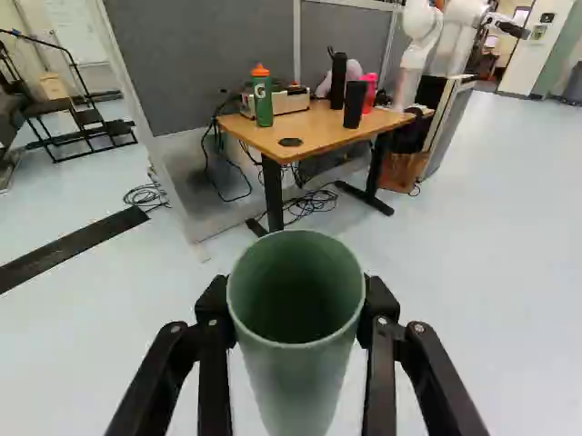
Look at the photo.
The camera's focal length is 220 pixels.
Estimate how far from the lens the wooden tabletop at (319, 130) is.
Roughly 93.0 cm from the viewpoint.
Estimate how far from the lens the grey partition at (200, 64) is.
Roughly 94.9 cm from the viewpoint.
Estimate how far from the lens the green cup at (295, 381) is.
Roughly 11.5 cm from the viewpoint.
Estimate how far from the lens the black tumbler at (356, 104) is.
Roughly 88.3 cm from the viewpoint.
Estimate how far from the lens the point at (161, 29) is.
Roughly 81.4 cm from the viewpoint.
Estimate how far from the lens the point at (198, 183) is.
Roughly 123.2 cm from the viewpoint.
